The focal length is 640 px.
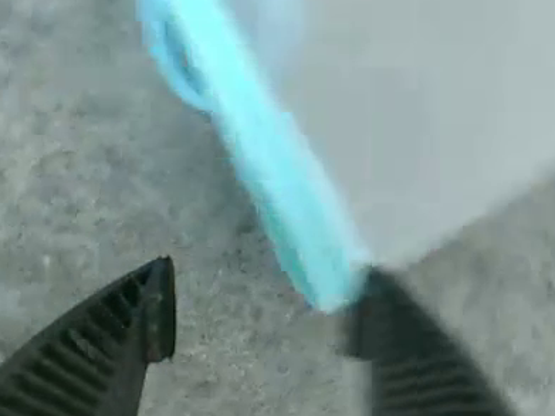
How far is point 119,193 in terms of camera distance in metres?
0.172

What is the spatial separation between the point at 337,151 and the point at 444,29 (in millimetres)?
48

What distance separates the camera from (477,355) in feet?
0.742

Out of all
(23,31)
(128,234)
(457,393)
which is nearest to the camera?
(457,393)

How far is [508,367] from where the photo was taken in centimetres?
23.2

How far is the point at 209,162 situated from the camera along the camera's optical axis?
0.178 m

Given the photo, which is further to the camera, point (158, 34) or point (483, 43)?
point (483, 43)

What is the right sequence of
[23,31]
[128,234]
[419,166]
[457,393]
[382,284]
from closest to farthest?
[457,393] < [382,284] < [23,31] < [128,234] < [419,166]

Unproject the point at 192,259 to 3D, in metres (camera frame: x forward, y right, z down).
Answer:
(0.184, -0.025, 0.015)

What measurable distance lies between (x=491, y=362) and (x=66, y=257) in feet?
0.484

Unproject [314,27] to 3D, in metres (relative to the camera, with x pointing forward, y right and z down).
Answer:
(0.178, 0.010, -0.050)

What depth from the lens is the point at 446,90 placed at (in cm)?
19.6

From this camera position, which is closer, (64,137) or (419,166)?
(64,137)

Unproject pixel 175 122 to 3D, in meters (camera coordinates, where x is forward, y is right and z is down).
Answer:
(0.172, -0.028, -0.023)

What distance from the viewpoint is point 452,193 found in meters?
0.205

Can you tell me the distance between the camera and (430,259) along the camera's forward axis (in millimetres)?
210

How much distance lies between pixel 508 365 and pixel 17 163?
0.175m

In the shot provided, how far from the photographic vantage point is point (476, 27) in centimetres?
19.3

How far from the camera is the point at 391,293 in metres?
0.123

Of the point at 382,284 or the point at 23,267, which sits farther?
the point at 23,267

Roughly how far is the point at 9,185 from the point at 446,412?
12.2 cm

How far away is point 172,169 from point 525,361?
0.143 metres
